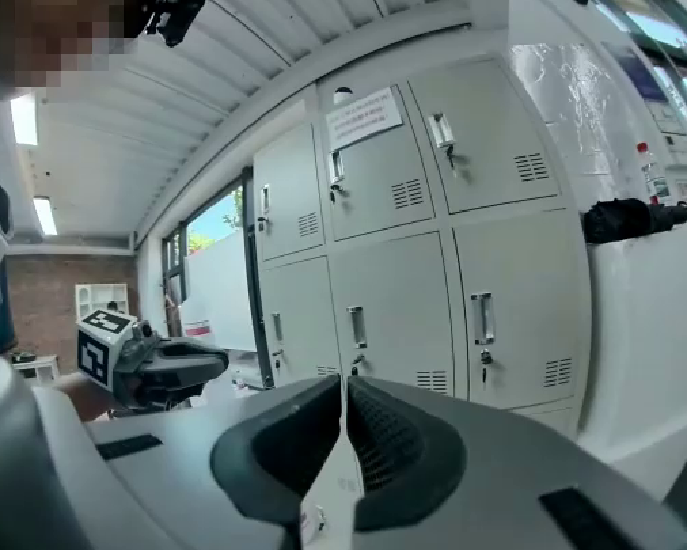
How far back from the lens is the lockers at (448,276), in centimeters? Close to 42.9 cm.
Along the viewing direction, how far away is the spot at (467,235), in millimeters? Somewhere near 408 mm.
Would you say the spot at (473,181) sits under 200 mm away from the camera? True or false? False
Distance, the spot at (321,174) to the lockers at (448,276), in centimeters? Somewhere around 45.9 cm.
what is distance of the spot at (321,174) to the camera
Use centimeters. The camera is 58.1 cm from the spot at (321,174).
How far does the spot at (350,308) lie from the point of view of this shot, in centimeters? The spot at (350,308) sits about 53.8 cm away.
